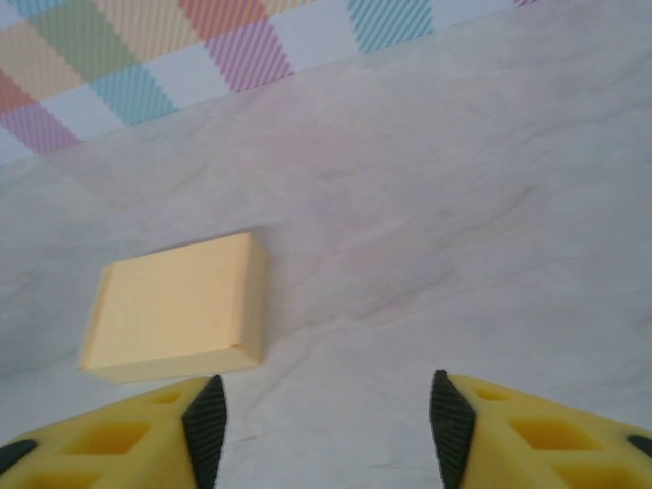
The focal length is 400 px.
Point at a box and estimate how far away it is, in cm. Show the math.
Location: (173, 306)
Edge pixels: (89, 317), (268, 299)
Size in pixels = sqrt((268 - 89)^2 + (317 - 299)^2) = 180 px
Physical size ≈ 16.1 cm
Distance from the camera = focal length * physical size / size in pixels = 400 * 16.1 / 180 = 35.8 cm
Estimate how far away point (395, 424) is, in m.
0.271
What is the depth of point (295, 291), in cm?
34.9
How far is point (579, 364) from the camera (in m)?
0.254
